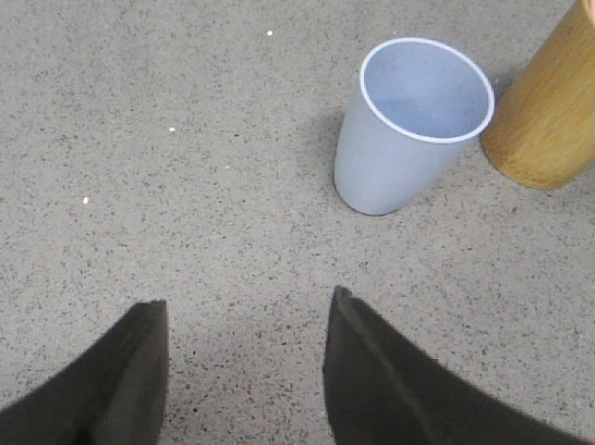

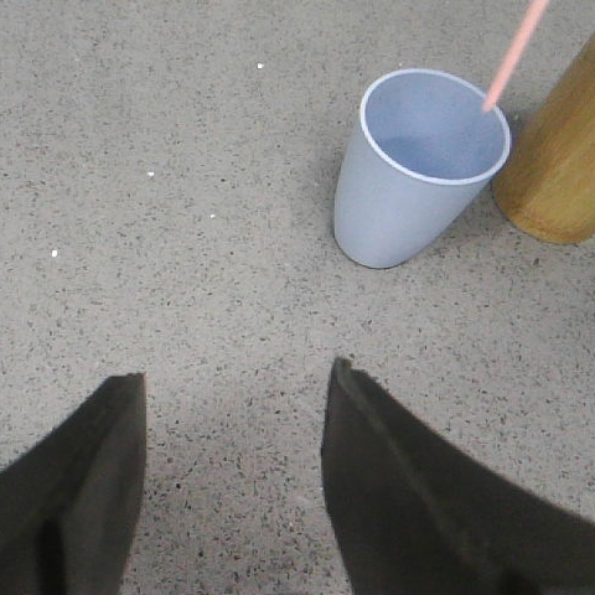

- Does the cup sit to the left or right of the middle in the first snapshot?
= right
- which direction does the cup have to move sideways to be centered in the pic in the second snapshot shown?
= left
